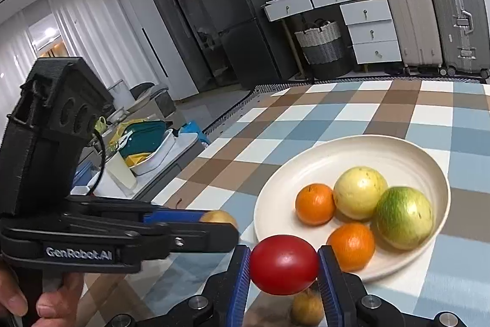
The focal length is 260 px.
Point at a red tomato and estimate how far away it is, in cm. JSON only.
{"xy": [283, 262], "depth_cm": 11.2}
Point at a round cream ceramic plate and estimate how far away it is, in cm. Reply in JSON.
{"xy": [397, 159], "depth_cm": 29.4}
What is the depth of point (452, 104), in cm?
36.2
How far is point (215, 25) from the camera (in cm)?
226.0
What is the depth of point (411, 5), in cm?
129.2
